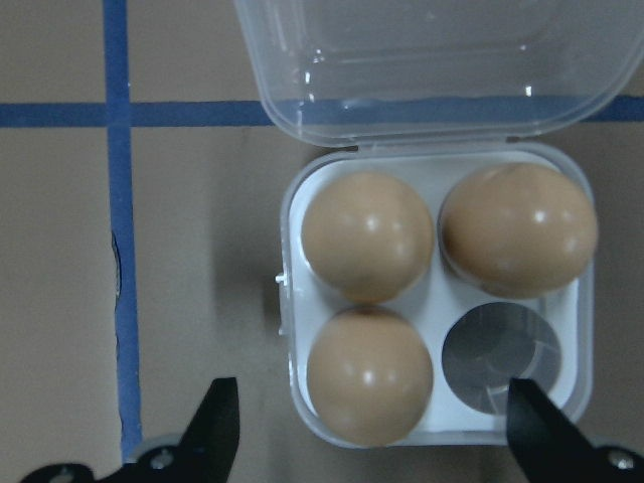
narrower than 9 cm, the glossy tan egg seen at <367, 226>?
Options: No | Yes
Yes
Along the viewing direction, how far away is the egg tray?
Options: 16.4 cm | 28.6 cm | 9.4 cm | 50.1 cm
16.4 cm
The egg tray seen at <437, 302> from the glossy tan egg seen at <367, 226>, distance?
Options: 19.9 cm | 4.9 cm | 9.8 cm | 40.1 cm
4.9 cm
